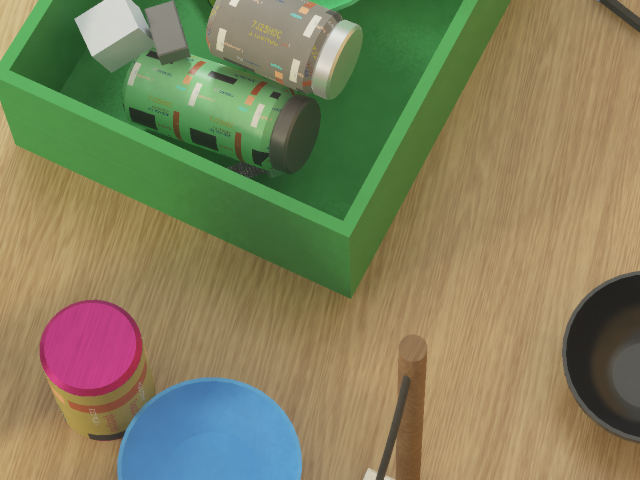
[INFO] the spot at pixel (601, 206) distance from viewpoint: 1.7 meters.
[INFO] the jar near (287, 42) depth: 1.6 meters.
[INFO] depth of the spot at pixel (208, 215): 1.7 meters.
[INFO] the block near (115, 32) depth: 1.7 meters.
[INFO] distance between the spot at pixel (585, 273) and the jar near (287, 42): 0.3 meters.
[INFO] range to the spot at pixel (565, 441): 1.7 meters.
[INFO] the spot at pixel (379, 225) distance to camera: 1.7 meters.
